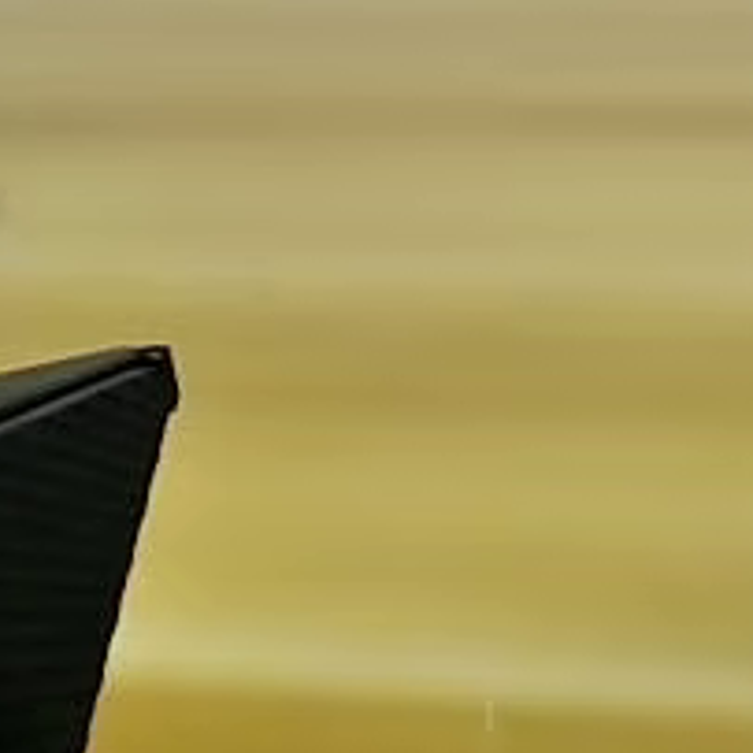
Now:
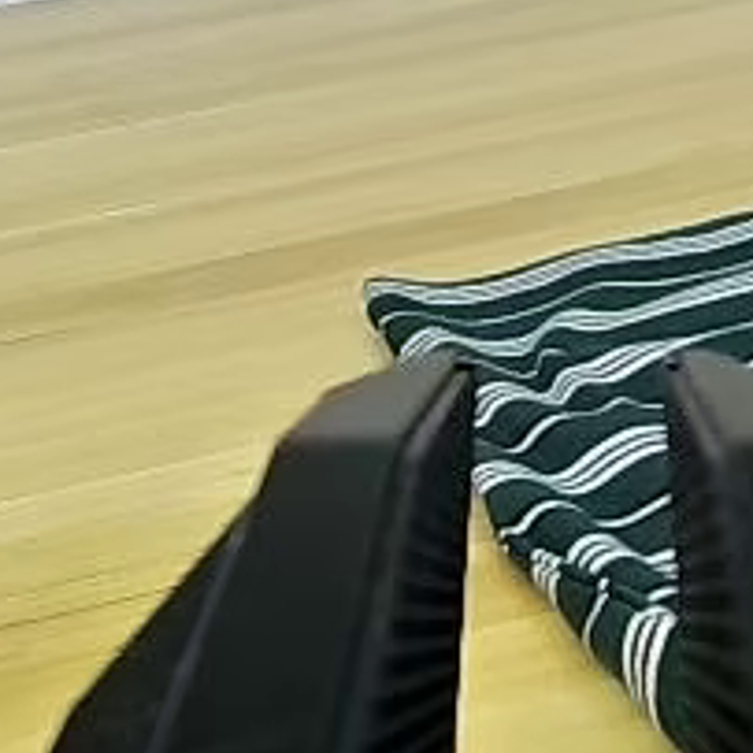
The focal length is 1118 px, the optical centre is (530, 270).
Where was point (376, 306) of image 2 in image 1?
out of view
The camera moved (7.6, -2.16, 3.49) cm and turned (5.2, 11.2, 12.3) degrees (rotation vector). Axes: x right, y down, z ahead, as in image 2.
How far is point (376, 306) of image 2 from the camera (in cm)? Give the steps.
Same point in image 1: out of view, so can't triangulate
Estimated depth ≈ 32.6 cm
